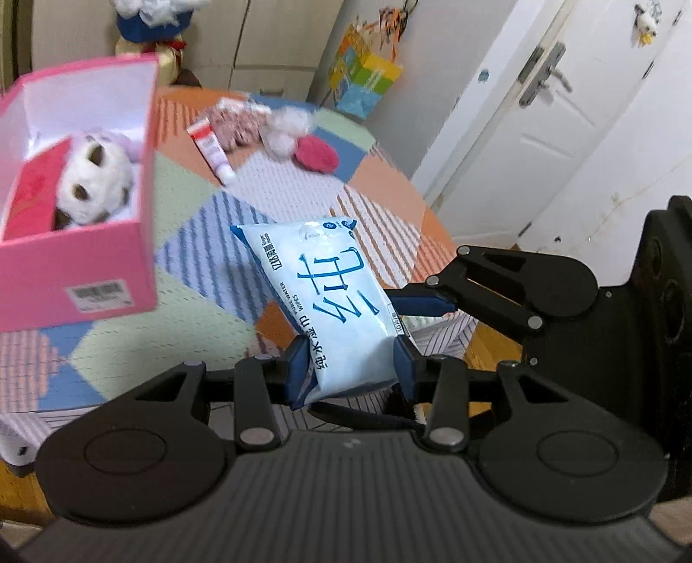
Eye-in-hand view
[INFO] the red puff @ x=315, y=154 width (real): 59 millimeters
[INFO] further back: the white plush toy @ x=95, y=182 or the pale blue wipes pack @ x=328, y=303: the white plush toy
